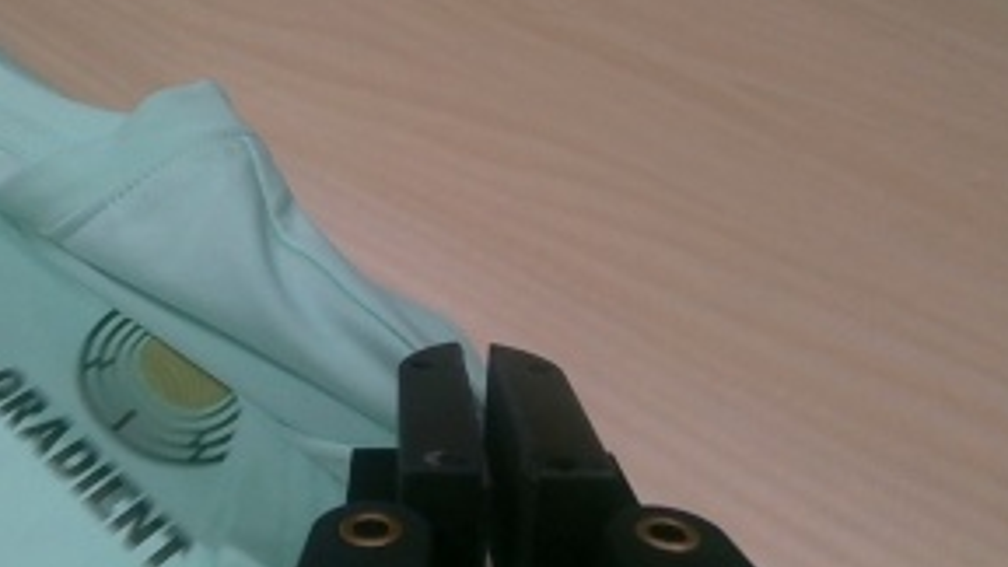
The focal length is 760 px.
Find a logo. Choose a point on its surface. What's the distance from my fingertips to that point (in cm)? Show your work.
Where the fingertips would meet: pixel (458, 394), depth ~ 11.2 cm
Logo: pixel (166, 407), depth ~ 16.5 cm
Ahead = object depth - fingertip depth = 16.5 - 11.2 = 5.3 cm
Right of the fingertips ~ -5.9 cm
Down from the fingertips ~ 0.6 cm
Distance = sqrt(ahead**2 + right**2 + down**2) = sqrt(5.3**2 + (-5.9)**2 + 0.6**2) = 8.0 cm
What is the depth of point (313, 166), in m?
0.215
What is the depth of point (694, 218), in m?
0.207
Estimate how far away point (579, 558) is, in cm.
7.4
